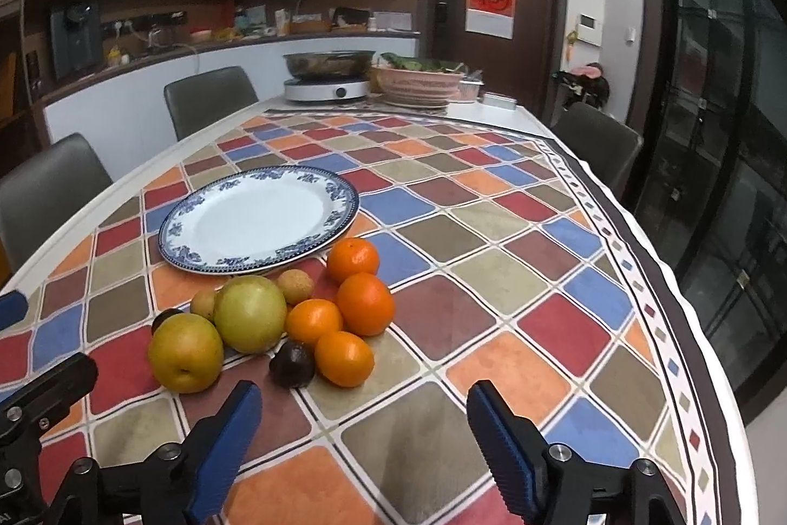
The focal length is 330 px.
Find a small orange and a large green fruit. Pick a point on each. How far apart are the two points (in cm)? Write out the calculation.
Small orange: pixel (342, 356), depth ≈ 18.6 cm
Large green fruit: pixel (249, 314), depth ≈ 18.7 cm
Gap in the image plane ≈ 5.9 cm
Depth gap = 18.7 − 18.6 = 0.1 cm
Total distance = √(gap in the image plane² + depth gap²) = √(5.9² + 0.1²) = 5.9 cm
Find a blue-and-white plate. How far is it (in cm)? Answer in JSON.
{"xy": [261, 219], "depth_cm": 33.7}
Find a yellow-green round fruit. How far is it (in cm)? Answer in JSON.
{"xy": [186, 349], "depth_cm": 16.7}
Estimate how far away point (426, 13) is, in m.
1.583
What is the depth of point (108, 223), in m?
0.357
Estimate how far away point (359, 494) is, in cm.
14.9
